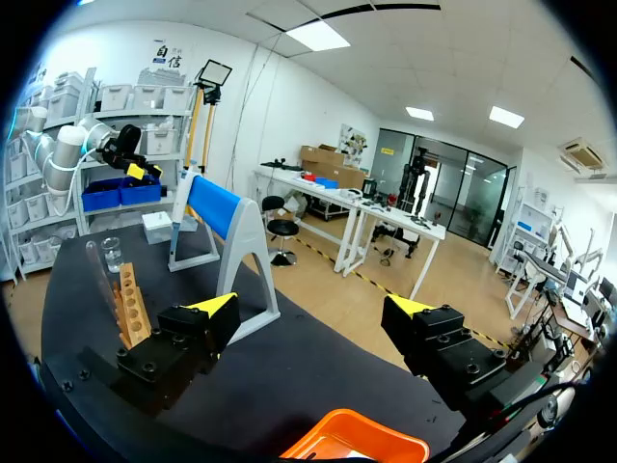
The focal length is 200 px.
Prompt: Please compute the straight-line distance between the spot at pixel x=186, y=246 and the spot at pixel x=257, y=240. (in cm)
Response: 45.3 cm

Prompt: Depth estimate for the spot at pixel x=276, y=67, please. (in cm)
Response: 236.1 cm

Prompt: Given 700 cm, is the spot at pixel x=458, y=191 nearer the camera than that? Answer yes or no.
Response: yes

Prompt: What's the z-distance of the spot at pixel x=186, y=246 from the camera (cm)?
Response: 58.9 cm

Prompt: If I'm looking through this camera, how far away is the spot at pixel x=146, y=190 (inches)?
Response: 52.2 in

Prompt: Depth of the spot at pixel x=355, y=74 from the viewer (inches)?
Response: 105.7 in

